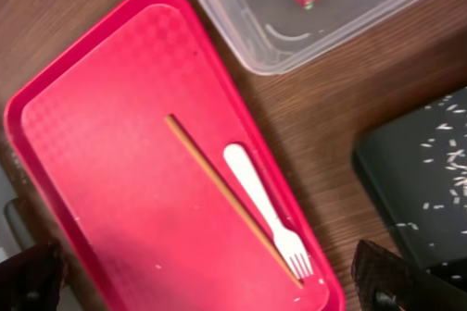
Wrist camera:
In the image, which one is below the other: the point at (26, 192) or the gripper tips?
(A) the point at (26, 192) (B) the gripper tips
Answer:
(B)
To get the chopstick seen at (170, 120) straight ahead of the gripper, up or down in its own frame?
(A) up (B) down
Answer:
(B)
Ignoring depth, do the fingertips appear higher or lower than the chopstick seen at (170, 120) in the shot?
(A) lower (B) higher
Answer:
(A)
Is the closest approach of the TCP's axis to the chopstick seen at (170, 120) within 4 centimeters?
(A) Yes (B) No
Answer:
(B)
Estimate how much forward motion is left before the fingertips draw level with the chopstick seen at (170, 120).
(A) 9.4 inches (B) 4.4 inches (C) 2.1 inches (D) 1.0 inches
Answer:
(A)
